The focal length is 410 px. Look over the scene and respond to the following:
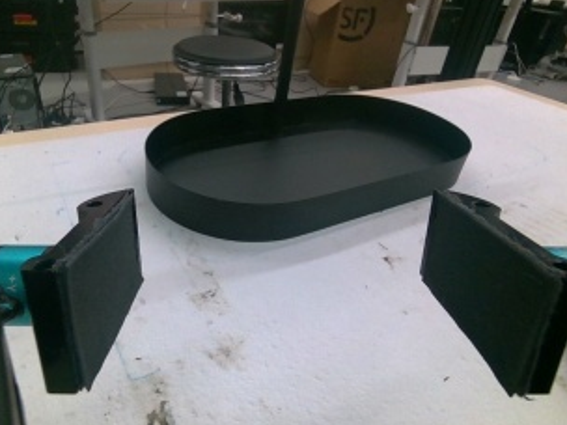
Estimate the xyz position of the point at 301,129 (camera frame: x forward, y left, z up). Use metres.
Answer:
(0.410, -0.017, 0.084)

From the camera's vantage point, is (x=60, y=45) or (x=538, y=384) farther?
(x=60, y=45)

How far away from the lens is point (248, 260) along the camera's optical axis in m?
0.243

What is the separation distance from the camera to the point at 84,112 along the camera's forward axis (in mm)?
1769

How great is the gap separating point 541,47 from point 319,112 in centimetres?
360.9

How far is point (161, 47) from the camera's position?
1.756 m

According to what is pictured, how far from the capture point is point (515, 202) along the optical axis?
362 mm

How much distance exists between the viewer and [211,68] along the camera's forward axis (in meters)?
1.036

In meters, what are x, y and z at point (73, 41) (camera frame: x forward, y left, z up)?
(2.146, 1.178, 0.961)

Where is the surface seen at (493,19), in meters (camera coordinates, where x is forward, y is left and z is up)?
(1.725, -0.853, 0.792)

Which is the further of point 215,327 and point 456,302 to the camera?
point 215,327

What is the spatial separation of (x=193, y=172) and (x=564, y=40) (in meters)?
3.931

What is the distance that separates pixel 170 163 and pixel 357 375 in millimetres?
215

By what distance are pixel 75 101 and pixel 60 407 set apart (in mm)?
2052

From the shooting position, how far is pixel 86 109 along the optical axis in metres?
1.794

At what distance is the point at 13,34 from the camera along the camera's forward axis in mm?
2042

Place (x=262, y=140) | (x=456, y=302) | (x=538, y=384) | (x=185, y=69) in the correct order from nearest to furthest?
1. (x=538, y=384)
2. (x=456, y=302)
3. (x=262, y=140)
4. (x=185, y=69)

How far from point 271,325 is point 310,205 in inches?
3.45

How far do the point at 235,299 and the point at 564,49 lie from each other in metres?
4.140

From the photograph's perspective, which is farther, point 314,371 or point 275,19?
point 275,19

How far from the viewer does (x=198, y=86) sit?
6.981ft

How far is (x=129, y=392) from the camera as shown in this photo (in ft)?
0.524

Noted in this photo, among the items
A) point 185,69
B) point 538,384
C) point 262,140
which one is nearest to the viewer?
point 538,384
